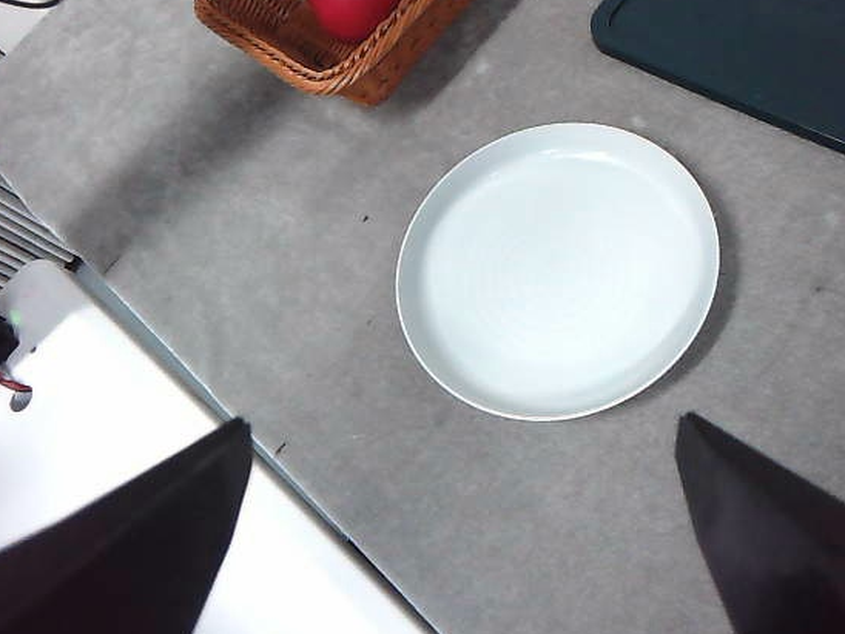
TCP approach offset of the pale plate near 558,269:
27 centimetres
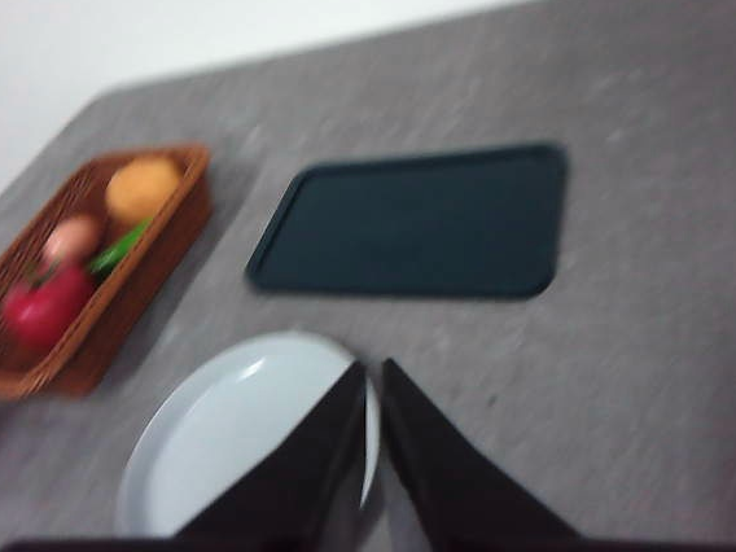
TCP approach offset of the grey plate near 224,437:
23 centimetres
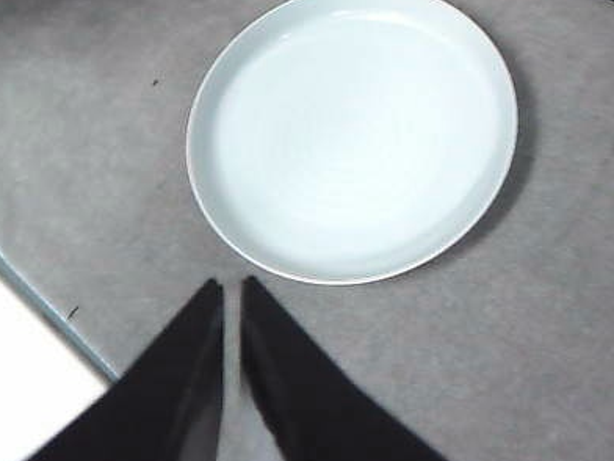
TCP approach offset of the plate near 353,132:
27 centimetres
